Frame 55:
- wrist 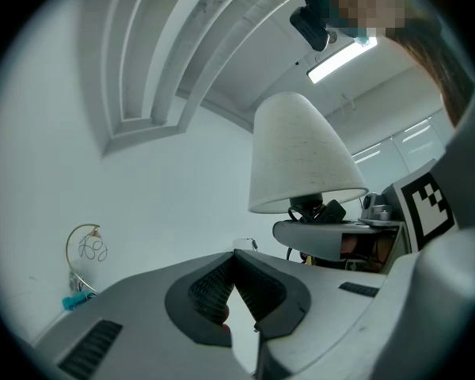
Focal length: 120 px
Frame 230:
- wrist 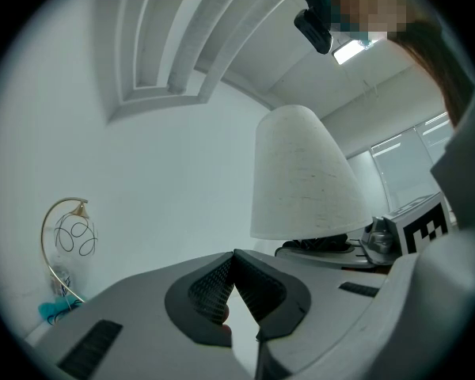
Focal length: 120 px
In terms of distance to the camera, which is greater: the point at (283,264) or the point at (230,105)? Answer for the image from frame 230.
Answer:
point at (230,105)
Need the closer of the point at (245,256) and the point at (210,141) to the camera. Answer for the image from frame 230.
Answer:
point at (245,256)
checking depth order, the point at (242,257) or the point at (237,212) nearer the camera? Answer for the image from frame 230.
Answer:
point at (242,257)
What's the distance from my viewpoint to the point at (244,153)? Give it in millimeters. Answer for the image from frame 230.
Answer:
810
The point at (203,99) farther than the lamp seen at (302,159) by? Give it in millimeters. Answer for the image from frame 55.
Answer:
1285
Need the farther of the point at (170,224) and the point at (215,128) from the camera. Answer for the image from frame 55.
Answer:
point at (215,128)
